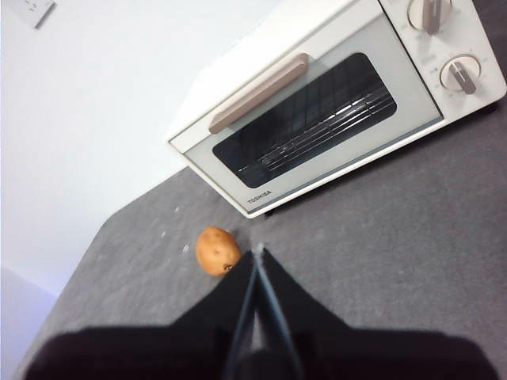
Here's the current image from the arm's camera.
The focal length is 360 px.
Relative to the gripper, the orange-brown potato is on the left.
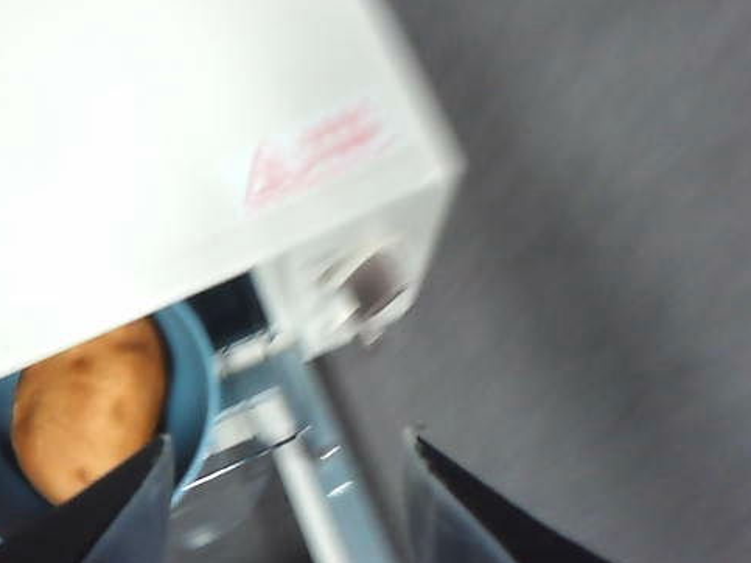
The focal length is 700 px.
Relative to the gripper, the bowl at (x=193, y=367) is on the left.
